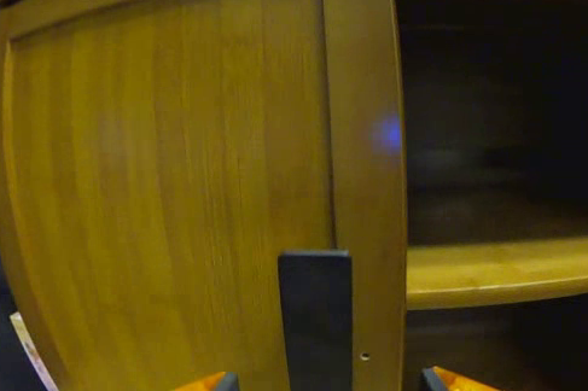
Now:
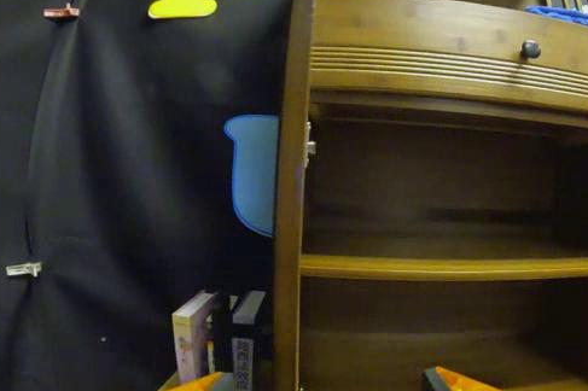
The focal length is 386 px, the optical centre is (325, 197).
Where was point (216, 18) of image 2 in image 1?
out of view
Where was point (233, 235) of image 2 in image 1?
hidden
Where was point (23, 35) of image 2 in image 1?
out of view
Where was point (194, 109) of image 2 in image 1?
hidden
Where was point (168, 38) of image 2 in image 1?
out of view
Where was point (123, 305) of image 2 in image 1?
hidden
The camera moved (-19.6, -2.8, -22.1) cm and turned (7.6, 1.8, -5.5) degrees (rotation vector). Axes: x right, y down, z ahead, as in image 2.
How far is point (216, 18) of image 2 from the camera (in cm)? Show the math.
Same point in image 1: out of view, so can't triangulate
Depth by eye ~ 83.8 cm
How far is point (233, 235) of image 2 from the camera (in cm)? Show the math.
Same point in image 1: hidden, so can't triangulate
Depth by eye ~ 86.3 cm
